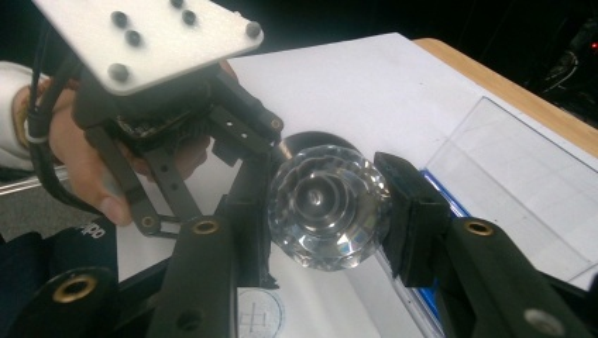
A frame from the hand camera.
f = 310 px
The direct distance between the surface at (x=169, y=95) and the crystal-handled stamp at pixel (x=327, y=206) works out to 10.2 centimeters.
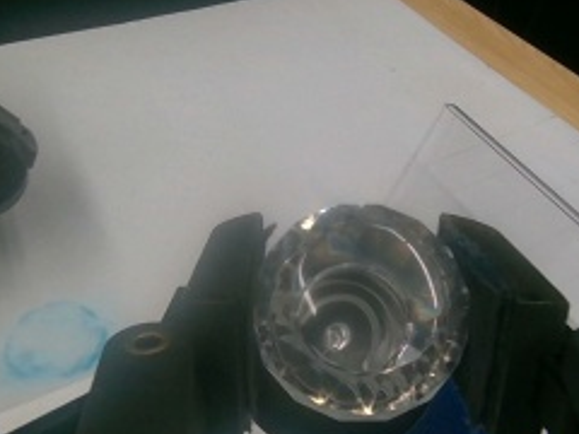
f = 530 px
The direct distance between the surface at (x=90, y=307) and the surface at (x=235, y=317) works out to 22.6 centimeters.
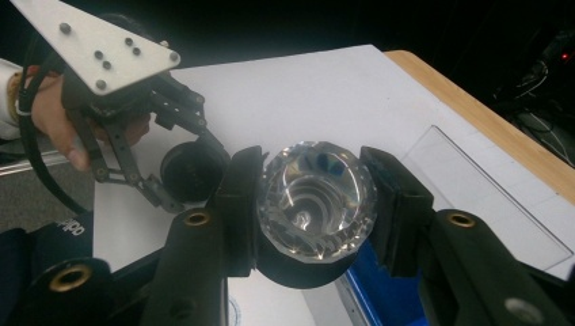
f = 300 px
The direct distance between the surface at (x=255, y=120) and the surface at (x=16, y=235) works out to 29.0 centimeters.
